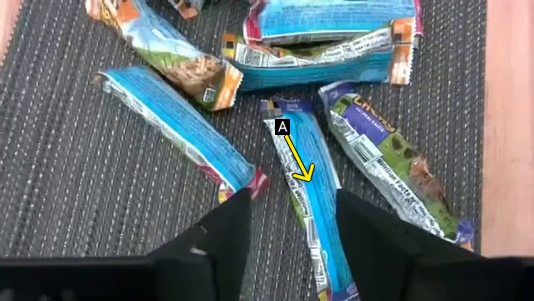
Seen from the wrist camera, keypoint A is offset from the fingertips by 1.4 centimetres right.
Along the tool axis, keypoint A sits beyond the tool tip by 5.6 centimetres.
